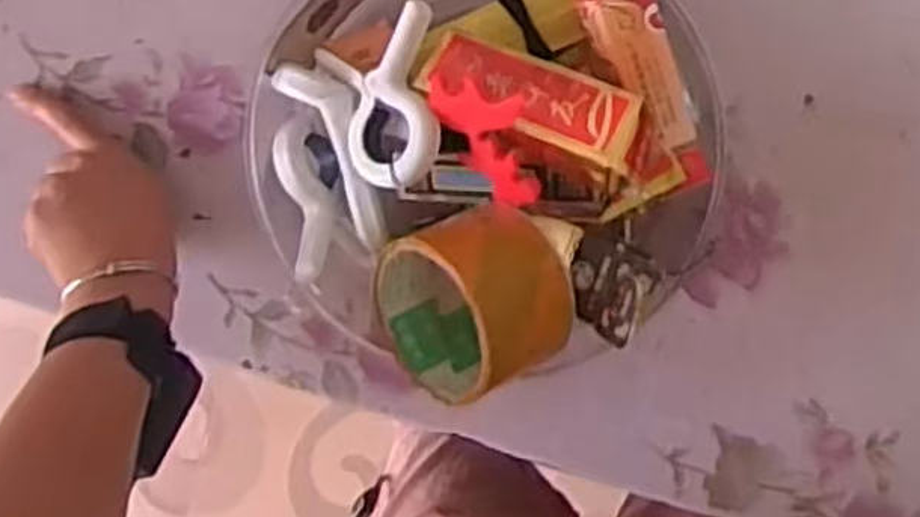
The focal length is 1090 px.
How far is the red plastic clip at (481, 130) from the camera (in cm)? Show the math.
Edges: (437, 75), (520, 208)
True span ≈ 7.9 cm
Span in the image = √((520 − 437)² + (208 − 75)²) = 157 px
Depth = focal length × true span / span in the image = 1090 × 7.9 / 157 = 54.8 cm
